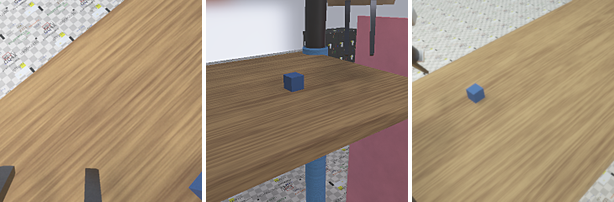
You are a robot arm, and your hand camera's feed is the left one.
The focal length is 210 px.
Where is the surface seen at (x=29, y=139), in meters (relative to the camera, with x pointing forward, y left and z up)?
(0.191, 0.065, -0.035)

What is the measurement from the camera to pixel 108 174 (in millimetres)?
186

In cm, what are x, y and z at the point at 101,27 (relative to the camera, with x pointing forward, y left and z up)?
(22.8, 0.0, 7.8)

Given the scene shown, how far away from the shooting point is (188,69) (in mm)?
218

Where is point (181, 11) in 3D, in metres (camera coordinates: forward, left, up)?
(0.238, -0.085, 0.096)

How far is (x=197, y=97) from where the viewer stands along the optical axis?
21.1 centimetres

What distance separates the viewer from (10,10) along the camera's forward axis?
1299 mm

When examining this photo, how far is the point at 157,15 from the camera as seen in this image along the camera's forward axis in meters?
0.235

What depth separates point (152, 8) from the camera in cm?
23.7

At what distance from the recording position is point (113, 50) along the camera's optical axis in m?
0.220

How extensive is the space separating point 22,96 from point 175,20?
178 mm

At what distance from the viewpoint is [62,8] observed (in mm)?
1321

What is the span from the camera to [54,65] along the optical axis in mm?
213
